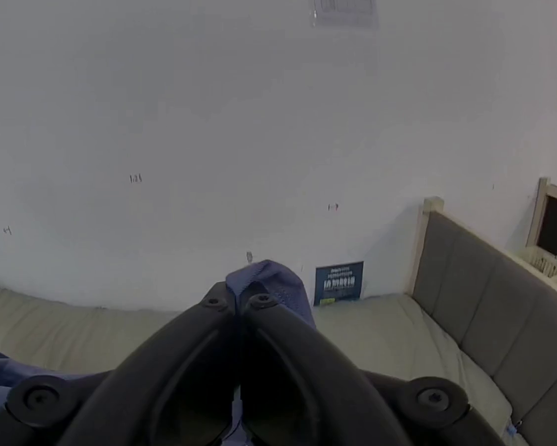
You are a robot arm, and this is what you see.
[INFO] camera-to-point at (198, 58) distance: 0.669 m
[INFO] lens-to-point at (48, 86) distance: 0.614 m
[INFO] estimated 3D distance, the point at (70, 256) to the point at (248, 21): 1.004 m
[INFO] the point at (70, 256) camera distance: 0.839 m
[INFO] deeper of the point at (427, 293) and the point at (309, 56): the point at (427, 293)
